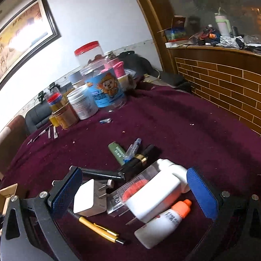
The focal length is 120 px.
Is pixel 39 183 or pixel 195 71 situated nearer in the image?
pixel 39 183

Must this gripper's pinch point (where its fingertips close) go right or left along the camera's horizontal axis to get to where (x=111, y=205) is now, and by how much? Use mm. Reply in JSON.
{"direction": "left", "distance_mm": 30}

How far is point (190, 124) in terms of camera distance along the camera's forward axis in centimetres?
22.0

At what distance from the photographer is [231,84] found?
0.526 m

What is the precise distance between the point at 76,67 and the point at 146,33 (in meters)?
1.016

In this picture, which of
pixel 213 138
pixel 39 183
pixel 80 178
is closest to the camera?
pixel 80 178

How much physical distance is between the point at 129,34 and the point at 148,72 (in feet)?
1.985

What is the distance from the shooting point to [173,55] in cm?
100.3

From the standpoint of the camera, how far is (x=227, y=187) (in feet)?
0.355

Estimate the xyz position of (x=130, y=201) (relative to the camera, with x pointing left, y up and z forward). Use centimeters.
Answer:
(0.0, -7.1, 11.1)

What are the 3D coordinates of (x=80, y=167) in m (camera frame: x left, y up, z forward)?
(0.102, -0.075, 0.230)

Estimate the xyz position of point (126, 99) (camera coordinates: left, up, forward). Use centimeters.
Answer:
(1.2, 10.0, 39.1)

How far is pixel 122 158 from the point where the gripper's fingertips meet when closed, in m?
0.074

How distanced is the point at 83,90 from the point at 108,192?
330mm

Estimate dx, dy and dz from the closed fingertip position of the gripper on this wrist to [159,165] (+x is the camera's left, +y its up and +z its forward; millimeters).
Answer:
(-35, -9, 30)

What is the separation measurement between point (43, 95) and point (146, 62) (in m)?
1.379

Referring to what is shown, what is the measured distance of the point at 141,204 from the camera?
104mm

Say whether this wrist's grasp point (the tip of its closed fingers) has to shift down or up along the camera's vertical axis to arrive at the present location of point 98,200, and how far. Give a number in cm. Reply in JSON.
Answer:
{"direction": "down", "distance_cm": 5.0}

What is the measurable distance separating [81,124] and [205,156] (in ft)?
1.177

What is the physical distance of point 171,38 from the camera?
2.697 ft

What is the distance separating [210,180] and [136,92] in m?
0.318

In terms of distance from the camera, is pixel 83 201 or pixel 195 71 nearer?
pixel 83 201

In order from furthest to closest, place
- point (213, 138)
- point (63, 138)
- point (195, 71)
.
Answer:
point (195, 71) → point (63, 138) → point (213, 138)

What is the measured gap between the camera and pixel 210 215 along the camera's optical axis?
0.179 feet

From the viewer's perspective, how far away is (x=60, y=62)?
3.992ft

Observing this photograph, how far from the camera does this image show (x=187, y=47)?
2.361 feet

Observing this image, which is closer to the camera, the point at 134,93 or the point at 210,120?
the point at 210,120
